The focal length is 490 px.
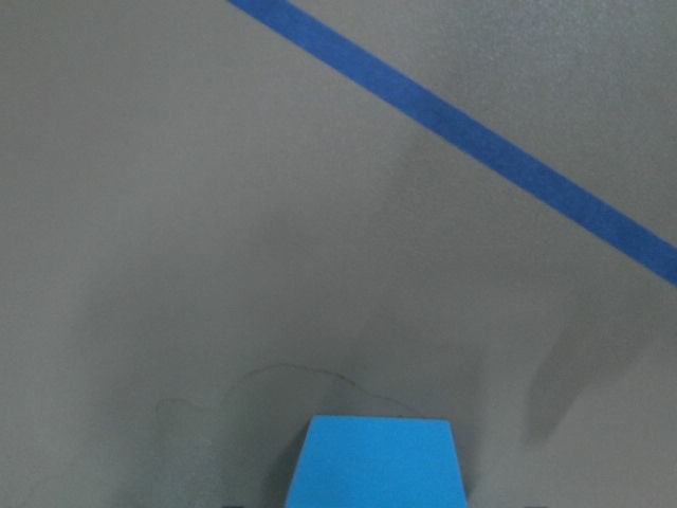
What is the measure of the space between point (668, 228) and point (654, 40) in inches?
2.28

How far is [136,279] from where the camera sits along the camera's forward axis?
0.177 meters

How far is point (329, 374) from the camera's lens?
6.90 inches

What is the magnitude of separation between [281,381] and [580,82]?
0.462ft

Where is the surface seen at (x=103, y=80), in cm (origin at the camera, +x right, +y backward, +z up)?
(-8.1, -16.7, 5.9)

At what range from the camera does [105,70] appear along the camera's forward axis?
166 millimetres

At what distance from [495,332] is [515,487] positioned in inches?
2.30

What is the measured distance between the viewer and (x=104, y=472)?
0.192 m

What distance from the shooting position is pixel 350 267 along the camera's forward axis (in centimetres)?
16.8

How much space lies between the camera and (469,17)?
152mm

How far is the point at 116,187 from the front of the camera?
0.173 m

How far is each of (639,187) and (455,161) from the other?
0.191 feet

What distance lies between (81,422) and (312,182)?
0.428 feet

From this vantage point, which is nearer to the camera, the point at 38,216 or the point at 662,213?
the point at 662,213

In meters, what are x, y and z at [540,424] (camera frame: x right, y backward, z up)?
(0.070, -0.170, -0.060)

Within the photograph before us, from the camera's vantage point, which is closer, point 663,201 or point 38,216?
point 663,201

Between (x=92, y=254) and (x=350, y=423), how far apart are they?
4.36 inches

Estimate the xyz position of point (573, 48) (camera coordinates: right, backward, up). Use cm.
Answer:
(7.2, -15.0, 6.3)

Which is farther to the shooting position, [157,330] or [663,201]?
[157,330]

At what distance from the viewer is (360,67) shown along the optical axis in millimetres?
157

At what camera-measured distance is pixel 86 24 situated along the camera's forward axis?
165 millimetres
